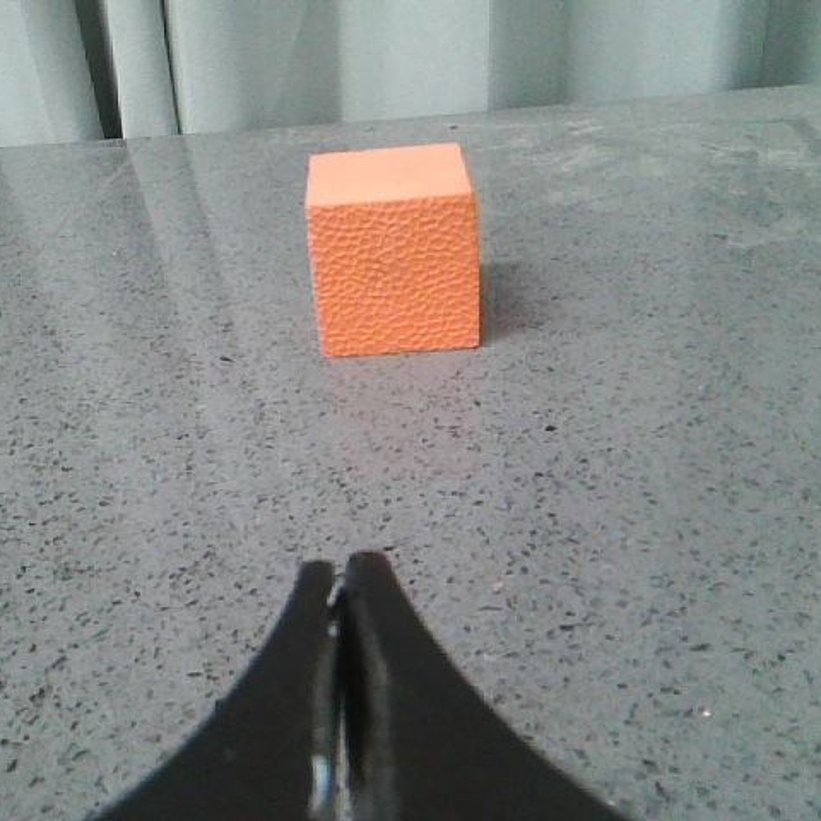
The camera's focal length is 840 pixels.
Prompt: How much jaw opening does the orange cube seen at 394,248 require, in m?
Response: It measures about 0.058 metres.

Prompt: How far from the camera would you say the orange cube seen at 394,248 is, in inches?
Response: Looks like 11.5 inches.

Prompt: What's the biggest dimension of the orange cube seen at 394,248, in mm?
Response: 83 millimetres, roughly.

